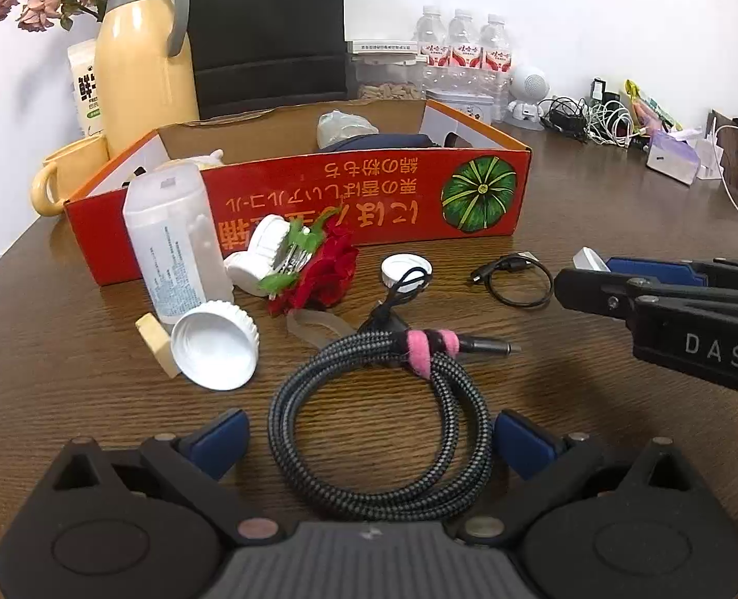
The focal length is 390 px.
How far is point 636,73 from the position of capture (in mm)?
647

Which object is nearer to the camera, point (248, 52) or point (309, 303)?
point (309, 303)

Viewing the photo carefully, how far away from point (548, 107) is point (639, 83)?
32.3 centimetres

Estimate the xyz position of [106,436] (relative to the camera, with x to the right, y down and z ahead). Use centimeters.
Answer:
(-12.4, 6.3, 14.4)

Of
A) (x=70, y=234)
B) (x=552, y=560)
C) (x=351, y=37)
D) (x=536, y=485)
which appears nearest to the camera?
(x=552, y=560)

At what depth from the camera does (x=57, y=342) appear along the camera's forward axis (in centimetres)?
19.3

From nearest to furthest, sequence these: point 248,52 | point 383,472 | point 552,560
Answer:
point 552,560 → point 383,472 → point 248,52

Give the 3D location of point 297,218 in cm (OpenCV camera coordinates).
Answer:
(-4.6, -5.2, 24.2)

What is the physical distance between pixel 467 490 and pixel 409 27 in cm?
73.6

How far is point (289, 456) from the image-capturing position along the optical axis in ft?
0.421

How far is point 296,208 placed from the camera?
23.8 cm

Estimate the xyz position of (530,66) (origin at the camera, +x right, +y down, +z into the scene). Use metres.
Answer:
(0.311, -0.460, 0.609)

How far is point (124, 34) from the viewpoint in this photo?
1.035 ft

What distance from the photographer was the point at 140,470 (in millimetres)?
77

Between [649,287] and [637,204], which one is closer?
[649,287]

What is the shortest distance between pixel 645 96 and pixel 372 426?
3.289 feet

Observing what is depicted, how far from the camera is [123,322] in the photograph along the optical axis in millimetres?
208

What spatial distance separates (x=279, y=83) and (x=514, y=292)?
49.5 cm

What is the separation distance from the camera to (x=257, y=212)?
0.765 feet

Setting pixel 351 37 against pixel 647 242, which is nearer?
pixel 647 242

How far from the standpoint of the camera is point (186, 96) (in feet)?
1.363

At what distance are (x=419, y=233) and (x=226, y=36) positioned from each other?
0.480m

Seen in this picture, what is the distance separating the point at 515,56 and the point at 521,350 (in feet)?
2.351
